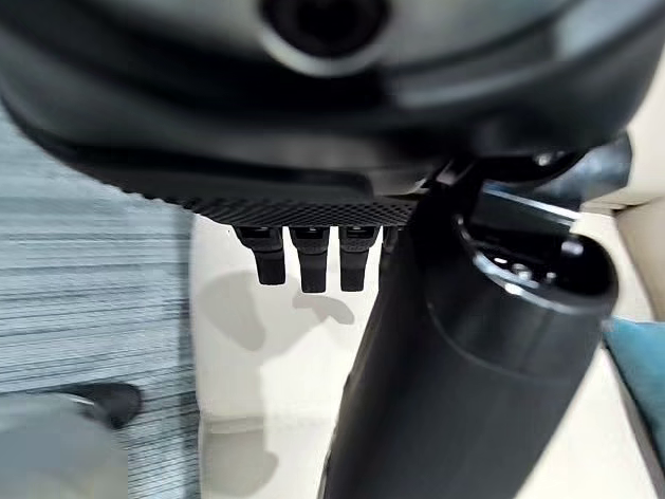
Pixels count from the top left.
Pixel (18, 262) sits 0.568 metres from the camera.
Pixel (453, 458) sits 0.076 metres from the camera.
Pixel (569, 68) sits 0.047 metres from the camera.
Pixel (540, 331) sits 0.060 metres from the camera.
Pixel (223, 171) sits 0.064 metres from the camera.
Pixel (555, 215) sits 0.065 metres from the camera.
